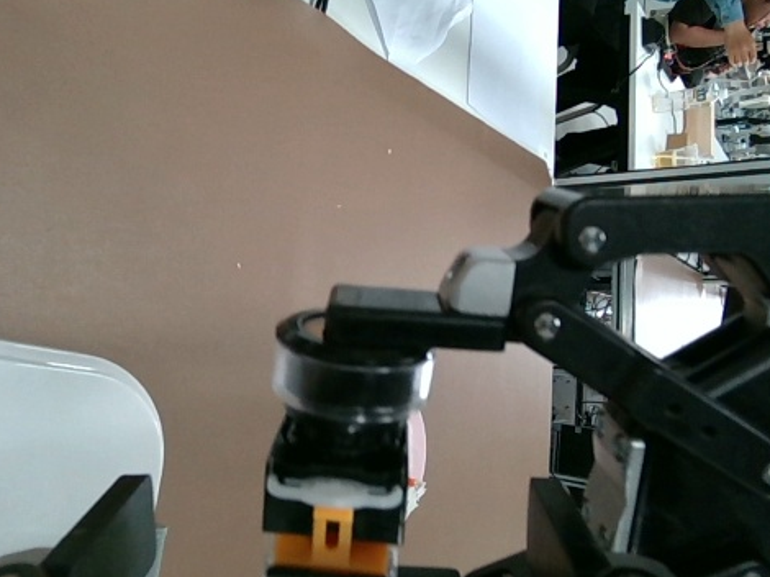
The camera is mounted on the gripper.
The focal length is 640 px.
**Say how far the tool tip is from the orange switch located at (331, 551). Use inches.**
0.8 inches

